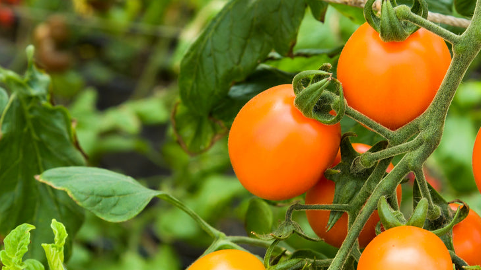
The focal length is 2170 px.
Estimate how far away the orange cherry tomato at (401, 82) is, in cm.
62.0
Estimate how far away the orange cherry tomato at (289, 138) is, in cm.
62.8
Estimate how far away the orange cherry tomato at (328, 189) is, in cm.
64.6
